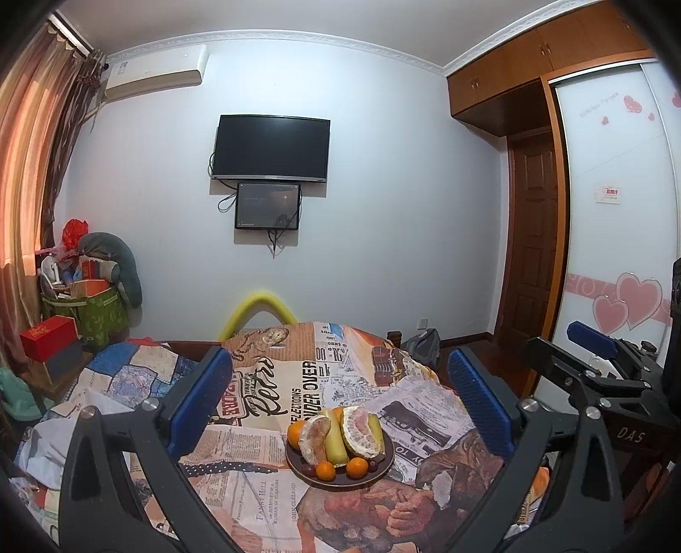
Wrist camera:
How far are the spot at pixel [190, 301] and the dark plate @ [297, 466] from each other?
=> roughly 4.9 feet
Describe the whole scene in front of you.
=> I'm in a room with pale walls, facing a bed or table covered with a newspaper-print cloth, with a dark plate of fruit on it. Two screens and an air conditioner are mounted on the far wall, with curtains and a pile of belongings on the left. On the right are a brown door and a white sliding wardrobe decorated with pink hearts, and black gripper arms with blue pads reach in from the edges of my view.
Which one is farther, camera-wise: the spot at pixel [277, 60] or the spot at pixel [448, 315]?
=> My answer is the spot at pixel [448, 315].
What's the camera depth reading for the dark plate @ [297, 466]?
=> Depth: 1.1 feet.
Camera distance of the spot at pixel [190, 301]?
=> 5.0 feet from the camera.
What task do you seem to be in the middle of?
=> Possibly handling fruit on a plate
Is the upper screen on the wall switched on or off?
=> It looks switched off, as its screen is dark.
